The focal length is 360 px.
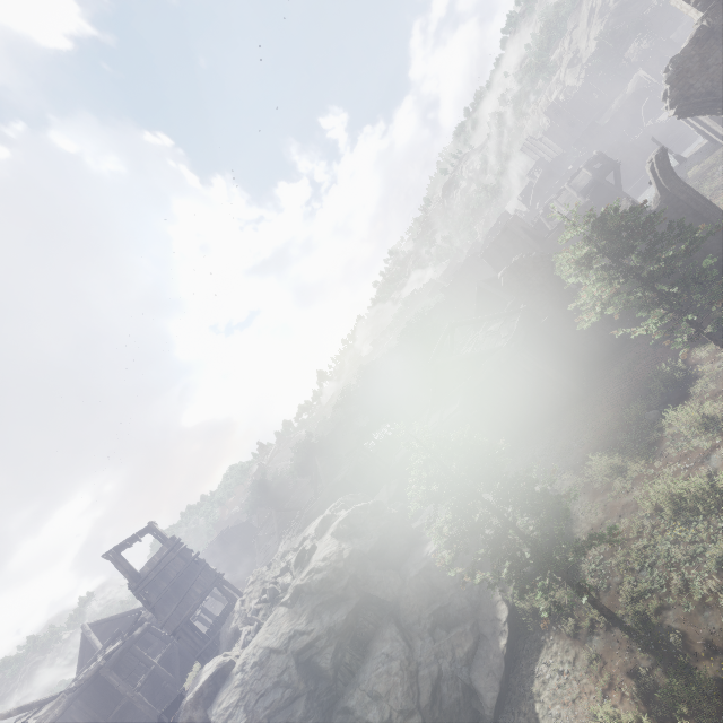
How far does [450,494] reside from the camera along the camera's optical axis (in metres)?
10.5

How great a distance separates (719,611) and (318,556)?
13.4 m

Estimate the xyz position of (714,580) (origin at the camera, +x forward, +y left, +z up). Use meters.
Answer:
(9.30, -9.09, -5.63)

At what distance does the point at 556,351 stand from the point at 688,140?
59452mm

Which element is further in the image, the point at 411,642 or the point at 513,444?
the point at 513,444

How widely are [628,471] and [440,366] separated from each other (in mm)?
12975

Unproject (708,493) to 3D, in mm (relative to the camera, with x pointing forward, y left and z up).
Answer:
(10852, -10428, -3951)

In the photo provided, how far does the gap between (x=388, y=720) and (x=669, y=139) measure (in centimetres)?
8444

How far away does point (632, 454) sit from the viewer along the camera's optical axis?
14.9 metres

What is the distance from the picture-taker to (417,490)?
1084cm

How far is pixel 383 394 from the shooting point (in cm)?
5256

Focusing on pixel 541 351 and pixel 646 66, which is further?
pixel 646 66

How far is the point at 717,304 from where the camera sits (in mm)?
13492

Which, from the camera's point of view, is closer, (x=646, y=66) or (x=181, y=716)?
(x=181, y=716)

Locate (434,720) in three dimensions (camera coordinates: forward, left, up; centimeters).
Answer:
(1158, -233, -1149)

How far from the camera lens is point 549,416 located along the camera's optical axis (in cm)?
2306

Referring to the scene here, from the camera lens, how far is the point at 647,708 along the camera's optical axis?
8477 millimetres

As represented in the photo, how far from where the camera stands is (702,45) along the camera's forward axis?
54.5 feet

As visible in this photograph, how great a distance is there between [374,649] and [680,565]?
34.9ft

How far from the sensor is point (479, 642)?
42.9 feet

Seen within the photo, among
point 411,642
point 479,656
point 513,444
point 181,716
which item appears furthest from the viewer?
point 513,444

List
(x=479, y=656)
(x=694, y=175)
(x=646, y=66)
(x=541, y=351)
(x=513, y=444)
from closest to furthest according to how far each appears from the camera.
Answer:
(x=479, y=656) → (x=541, y=351) → (x=513, y=444) → (x=694, y=175) → (x=646, y=66)

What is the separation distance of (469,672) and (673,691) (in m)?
6.18
